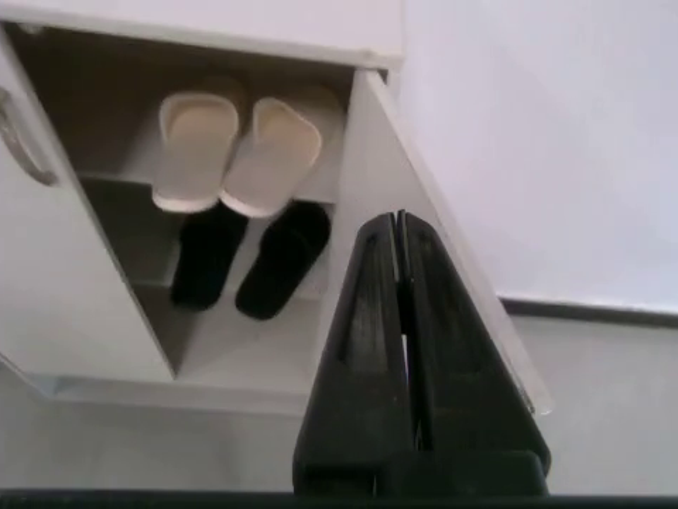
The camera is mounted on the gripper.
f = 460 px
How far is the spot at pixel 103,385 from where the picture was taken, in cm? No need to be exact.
98 cm

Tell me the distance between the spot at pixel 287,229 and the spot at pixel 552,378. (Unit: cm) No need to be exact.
71 cm

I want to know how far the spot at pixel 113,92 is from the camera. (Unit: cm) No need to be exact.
59 cm

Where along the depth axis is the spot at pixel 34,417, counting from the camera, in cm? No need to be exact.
93 cm

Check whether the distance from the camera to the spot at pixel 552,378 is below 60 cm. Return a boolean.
false

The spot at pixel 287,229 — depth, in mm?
723 mm

